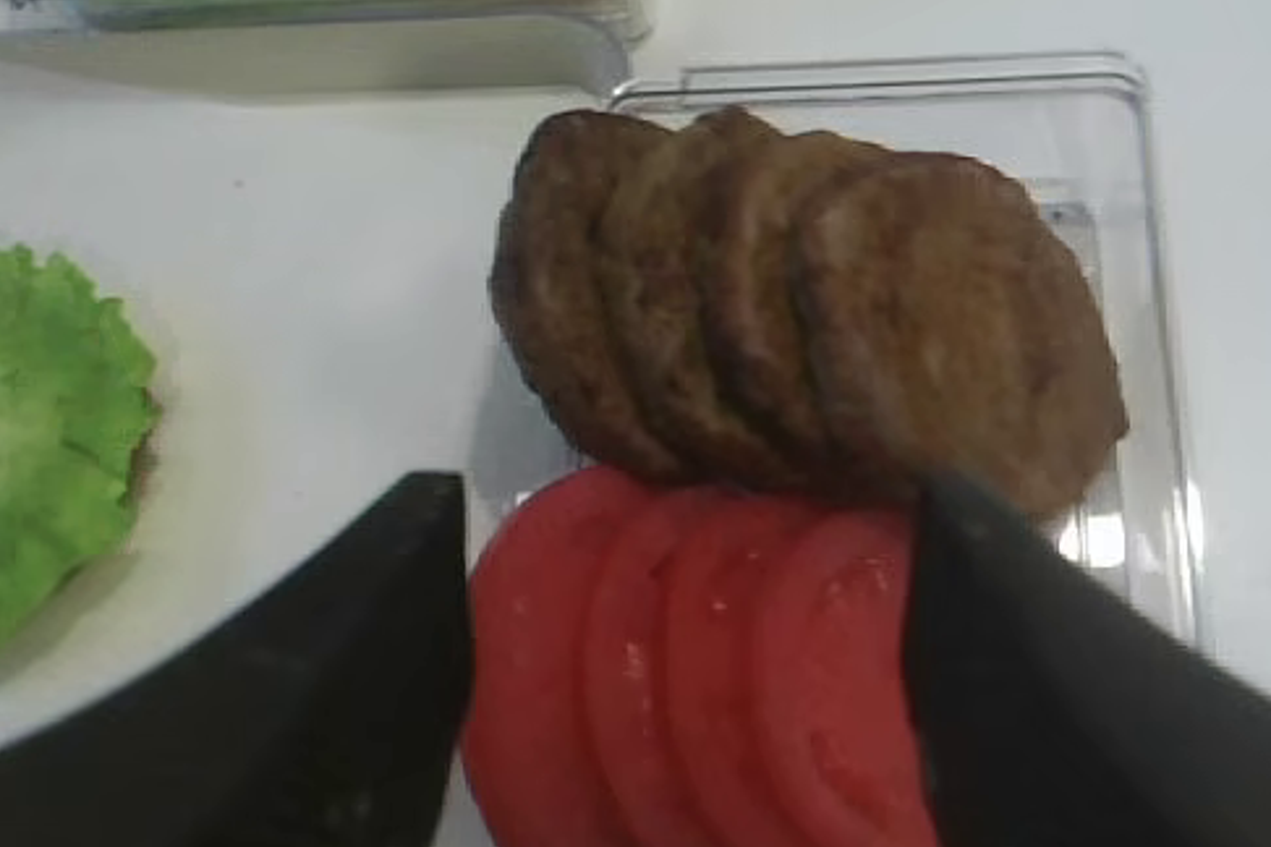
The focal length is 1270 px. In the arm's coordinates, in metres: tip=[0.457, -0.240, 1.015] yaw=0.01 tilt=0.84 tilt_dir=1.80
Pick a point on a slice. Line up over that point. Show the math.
Slice: at (537, 782)
Where the gripper would land: (863, 740)
Offset right in the picture ≈ -0.058 m
Offset up in the picture ≈ -0.009 m
Picture right, in the arm's axes = (cos(yaw), sin(yaw)) = (cos(0.01), sin(0.01)) = (1.000, 0.010)
Picture up, in the arm's axes = (-sin(yaw), cos(yaw)) = (-0.010, 1.000)
Move = offset right × picture right + offset up × picture up = -0.058 × (1.000, 0.010) + (-0.009) × (-0.010, 1.000) = (-0.058, -0.010) m
Target = tip + move = (0.457, -0.240) + (-0.058, -0.010) = (0.399, -0.250) m
Distance to move = √((-0.058)² + (-0.010)²) = 0.059 m
Lined up to begin with (within 0.02 m)? 0.059 ≥ 0.02, so no
